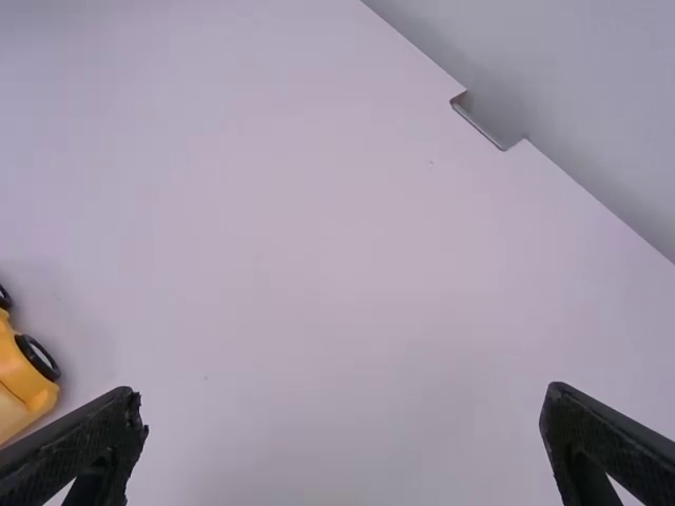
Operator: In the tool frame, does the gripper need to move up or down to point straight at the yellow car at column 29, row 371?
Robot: Shift down.
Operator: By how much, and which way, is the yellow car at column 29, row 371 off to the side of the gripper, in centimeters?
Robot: Probably 14.2 cm to the left.
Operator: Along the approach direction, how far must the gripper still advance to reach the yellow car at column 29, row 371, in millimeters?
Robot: 74 mm forward.
